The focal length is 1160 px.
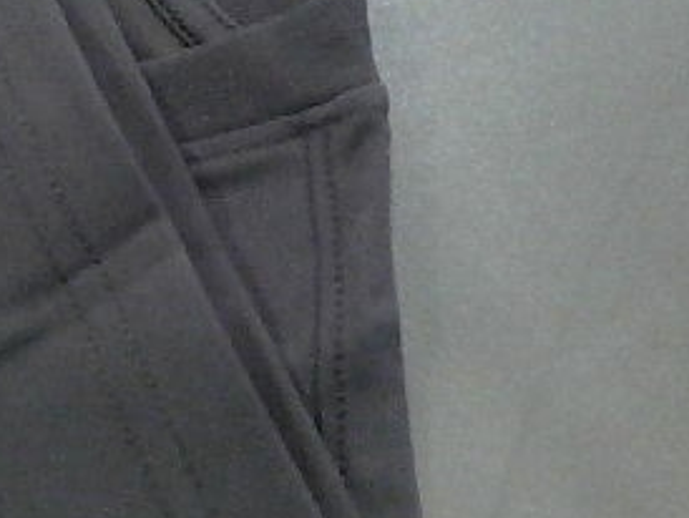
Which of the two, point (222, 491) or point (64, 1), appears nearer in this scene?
point (222, 491)

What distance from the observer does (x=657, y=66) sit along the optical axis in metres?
0.20

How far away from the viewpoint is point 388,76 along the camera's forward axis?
0.20m

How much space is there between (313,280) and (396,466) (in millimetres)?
33

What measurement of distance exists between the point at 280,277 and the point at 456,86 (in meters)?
0.05

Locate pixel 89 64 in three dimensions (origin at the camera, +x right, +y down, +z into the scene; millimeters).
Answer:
(-45, -35, 202)

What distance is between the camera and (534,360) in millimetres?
189

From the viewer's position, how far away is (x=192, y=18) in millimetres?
205

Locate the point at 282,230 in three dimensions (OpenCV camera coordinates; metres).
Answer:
(-0.010, -0.005, 0.194)

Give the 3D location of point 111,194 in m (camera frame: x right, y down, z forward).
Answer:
(-0.040, -0.011, 0.195)

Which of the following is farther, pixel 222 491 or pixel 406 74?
pixel 406 74

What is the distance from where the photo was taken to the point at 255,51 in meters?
0.20

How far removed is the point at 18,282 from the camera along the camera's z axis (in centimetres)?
19.0

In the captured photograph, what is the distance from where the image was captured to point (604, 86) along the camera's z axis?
204 millimetres

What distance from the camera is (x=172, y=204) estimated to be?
195 mm

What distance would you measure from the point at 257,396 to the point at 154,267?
28mm

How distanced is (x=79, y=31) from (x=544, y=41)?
0.08m

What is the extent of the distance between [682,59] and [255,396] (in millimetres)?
94

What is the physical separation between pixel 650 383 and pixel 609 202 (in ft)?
0.10

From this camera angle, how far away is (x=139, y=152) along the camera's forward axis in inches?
7.76
